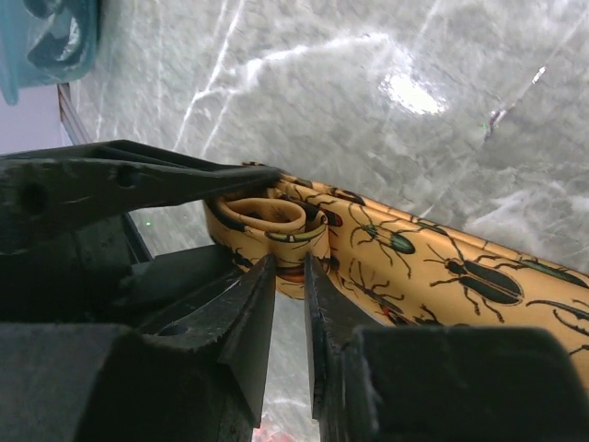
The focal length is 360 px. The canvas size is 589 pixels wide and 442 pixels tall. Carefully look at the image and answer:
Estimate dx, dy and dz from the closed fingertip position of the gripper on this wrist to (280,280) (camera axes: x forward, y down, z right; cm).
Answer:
(0.5, 0.8, -0.4)

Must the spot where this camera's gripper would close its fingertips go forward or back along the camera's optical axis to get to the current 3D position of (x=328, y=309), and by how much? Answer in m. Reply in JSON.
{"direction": "back", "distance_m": 0.060}

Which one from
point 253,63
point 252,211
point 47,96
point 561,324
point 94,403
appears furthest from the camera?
point 47,96

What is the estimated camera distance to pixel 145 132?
1.040 feet

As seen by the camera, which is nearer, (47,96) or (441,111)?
(441,111)

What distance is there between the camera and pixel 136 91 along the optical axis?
31.2 cm

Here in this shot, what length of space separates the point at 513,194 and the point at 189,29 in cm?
20.5

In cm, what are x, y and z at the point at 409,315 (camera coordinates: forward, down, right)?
(13.2, 3.5, 4.0)

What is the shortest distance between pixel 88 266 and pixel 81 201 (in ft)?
0.17

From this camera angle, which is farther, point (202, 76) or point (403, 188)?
point (202, 76)

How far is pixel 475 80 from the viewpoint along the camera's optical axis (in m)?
0.10

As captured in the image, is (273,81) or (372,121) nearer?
(372,121)

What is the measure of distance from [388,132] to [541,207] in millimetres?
55

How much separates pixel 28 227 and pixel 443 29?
0.415 feet

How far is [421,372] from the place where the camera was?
0.03 m

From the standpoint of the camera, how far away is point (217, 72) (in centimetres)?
20.7

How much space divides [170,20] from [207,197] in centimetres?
15.6

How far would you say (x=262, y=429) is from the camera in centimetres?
27.7

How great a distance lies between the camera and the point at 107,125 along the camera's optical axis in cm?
40.6

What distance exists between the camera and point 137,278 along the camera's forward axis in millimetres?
166

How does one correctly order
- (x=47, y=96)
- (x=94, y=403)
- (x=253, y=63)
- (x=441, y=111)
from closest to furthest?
(x=94, y=403) → (x=441, y=111) → (x=253, y=63) → (x=47, y=96)

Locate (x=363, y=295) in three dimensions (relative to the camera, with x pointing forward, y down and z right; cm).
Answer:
(14.9, 3.1, 2.6)

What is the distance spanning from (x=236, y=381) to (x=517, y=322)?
7.9 cm

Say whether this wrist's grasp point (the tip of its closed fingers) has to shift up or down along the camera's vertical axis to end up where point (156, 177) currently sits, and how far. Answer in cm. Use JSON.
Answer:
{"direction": "up", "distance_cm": 3.3}

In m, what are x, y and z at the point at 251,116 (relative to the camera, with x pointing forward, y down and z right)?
(0.191, -0.054, -0.026)

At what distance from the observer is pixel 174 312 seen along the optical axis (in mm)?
141

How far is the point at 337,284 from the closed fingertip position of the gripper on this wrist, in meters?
0.03
